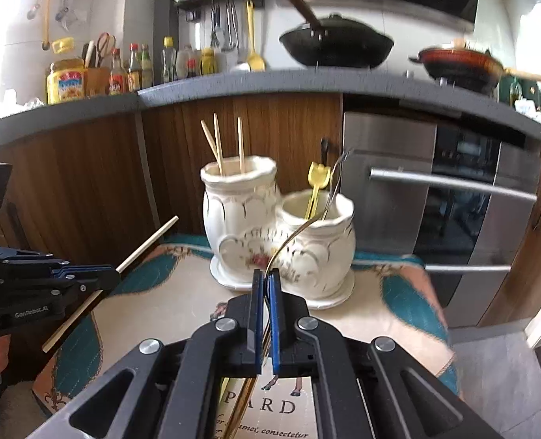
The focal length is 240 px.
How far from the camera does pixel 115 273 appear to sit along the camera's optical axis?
6.95 inches

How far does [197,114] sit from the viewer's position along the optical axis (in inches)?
18.80

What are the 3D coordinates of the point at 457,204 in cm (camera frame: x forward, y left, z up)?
(43.4, -42.8, 3.3)

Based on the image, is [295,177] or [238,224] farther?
[295,177]

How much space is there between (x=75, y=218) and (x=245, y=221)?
372mm

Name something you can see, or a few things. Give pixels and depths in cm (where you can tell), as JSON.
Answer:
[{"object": "gold fork", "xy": [290, 239]}, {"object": "oven", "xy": [463, 204], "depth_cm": 42.9}]

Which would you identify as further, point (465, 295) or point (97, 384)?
point (465, 295)

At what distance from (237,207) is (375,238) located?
0.398 m

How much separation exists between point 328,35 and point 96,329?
2.478 ft

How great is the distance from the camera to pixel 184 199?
58.4 cm

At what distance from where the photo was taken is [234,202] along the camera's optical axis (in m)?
0.237

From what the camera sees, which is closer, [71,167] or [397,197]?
[71,167]

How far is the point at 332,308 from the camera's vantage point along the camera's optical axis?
0.267 metres

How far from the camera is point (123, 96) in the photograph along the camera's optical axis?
1.342ft

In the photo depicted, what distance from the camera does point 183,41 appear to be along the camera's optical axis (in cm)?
86.9

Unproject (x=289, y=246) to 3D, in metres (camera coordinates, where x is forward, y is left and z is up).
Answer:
(0.232, -0.018, -0.025)

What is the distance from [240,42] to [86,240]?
94.4 centimetres

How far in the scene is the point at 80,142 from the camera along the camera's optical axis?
13.74 inches
